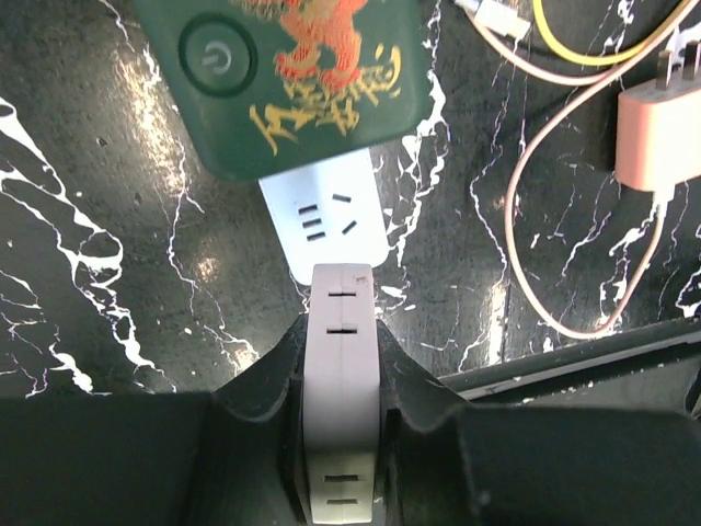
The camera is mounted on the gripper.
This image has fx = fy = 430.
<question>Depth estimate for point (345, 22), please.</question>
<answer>Approximately 0.087 meters.</answer>
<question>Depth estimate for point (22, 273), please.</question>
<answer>Approximately 0.191 meters.</answer>
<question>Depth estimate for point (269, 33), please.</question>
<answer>Approximately 0.086 meters.</answer>
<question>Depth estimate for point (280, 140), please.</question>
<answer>Approximately 0.097 meters.</answer>
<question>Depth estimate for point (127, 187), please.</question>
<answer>Approximately 0.180 meters.</answer>
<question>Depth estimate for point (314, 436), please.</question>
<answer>Approximately 0.089 meters.</answer>
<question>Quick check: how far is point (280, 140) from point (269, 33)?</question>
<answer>Approximately 0.022 meters.</answer>
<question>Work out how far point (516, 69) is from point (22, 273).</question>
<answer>Approximately 0.238 meters.</answer>
